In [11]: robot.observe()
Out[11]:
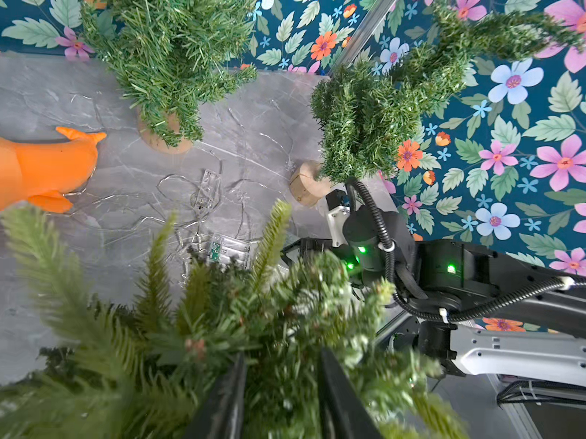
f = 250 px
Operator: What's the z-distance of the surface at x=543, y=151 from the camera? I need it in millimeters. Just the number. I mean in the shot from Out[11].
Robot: 541
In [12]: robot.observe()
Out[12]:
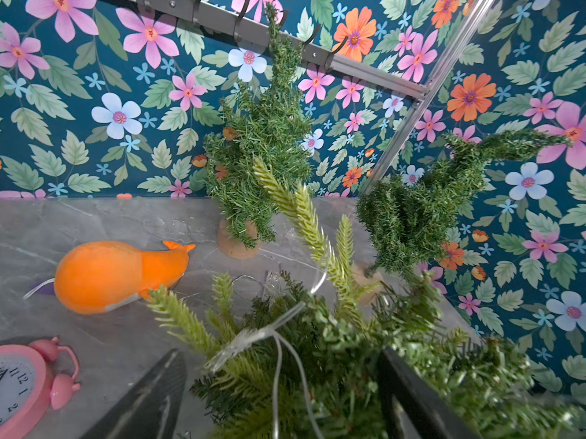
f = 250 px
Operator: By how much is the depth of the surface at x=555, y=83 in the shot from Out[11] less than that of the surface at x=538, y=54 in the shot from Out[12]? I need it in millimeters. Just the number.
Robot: 96
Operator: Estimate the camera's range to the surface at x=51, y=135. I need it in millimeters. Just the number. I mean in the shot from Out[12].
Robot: 462
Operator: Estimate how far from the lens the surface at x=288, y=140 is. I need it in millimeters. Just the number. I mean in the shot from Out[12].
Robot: 398
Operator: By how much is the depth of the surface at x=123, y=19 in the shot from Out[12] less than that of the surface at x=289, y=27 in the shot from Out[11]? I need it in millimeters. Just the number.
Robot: 242
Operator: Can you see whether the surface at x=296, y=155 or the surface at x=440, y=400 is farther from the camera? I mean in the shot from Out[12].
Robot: surface at x=296, y=155
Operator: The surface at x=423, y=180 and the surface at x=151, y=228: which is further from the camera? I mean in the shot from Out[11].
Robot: surface at x=423, y=180
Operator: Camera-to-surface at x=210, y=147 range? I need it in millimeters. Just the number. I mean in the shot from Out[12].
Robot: 456
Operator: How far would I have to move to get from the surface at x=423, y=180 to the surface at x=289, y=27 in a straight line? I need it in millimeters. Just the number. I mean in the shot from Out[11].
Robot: 551
